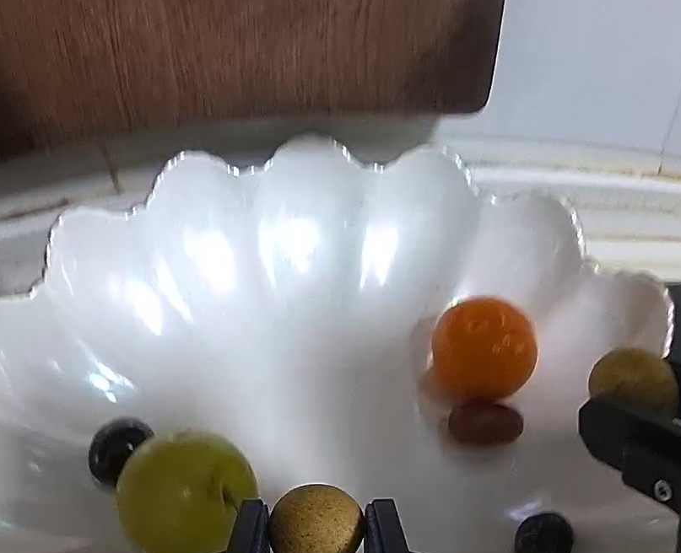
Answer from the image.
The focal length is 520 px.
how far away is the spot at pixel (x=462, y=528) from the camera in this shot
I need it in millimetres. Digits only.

176

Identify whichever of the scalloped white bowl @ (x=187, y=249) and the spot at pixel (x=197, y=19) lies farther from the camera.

scalloped white bowl @ (x=187, y=249)

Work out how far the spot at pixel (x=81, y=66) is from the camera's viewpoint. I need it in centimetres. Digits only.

18.7

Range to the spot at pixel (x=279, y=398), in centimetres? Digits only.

21.9

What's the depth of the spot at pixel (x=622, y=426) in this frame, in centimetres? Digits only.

11.3

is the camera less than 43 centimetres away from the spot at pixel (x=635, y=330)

Yep.

